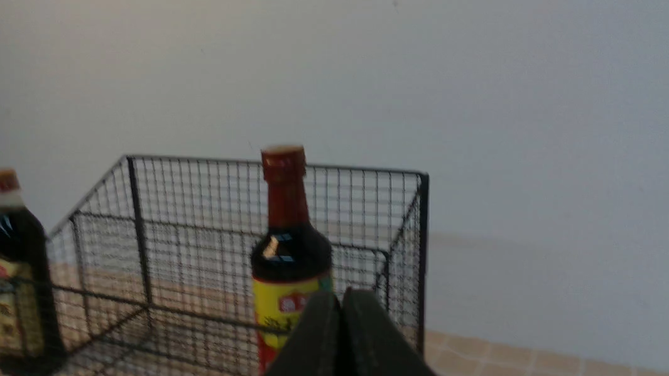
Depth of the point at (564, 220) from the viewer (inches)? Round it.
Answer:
23 inches.
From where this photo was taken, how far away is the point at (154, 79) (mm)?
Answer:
768 millimetres.
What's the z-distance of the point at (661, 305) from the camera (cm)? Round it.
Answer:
56 centimetres.
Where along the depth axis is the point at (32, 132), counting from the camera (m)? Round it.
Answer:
0.91 metres.
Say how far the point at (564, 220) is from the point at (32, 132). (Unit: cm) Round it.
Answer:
80 centimetres.
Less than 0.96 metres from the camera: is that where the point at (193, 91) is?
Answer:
Yes.
